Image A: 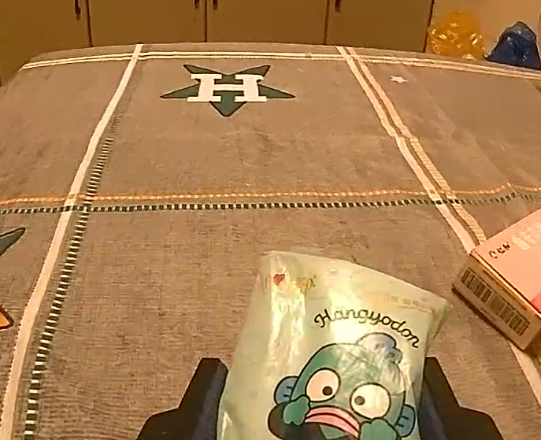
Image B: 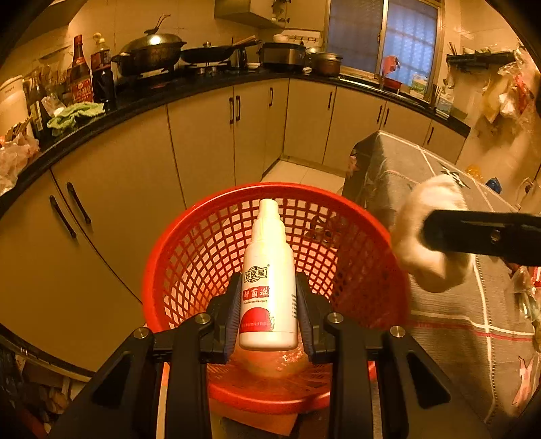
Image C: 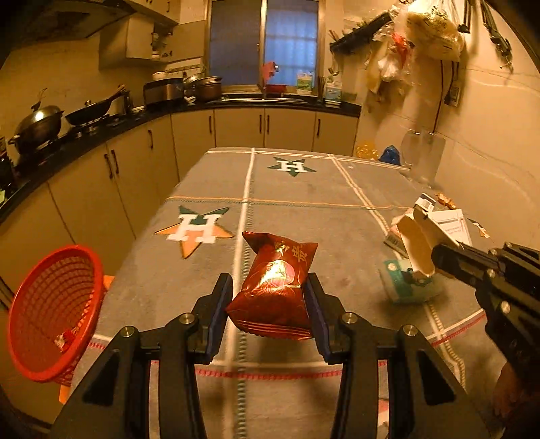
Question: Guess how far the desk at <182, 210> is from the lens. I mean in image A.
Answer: Its depth is about 24.9 cm.

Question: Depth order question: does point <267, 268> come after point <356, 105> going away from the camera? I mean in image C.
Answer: No

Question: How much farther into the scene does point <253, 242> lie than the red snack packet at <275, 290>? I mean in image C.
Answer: Point <253, 242> sits 3.6 cm further back.

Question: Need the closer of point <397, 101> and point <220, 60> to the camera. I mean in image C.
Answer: Point <397, 101>, it seems.

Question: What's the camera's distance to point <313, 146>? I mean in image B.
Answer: It's 154.5 cm away.

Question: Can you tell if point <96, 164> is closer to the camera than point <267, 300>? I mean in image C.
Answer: No

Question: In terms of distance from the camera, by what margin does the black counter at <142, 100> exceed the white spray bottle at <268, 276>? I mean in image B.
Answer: Something like 30.0 cm.

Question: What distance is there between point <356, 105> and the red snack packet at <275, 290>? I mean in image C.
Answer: Straight line: 165.9 cm.

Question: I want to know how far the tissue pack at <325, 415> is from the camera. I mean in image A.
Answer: 9.5 cm from the camera.

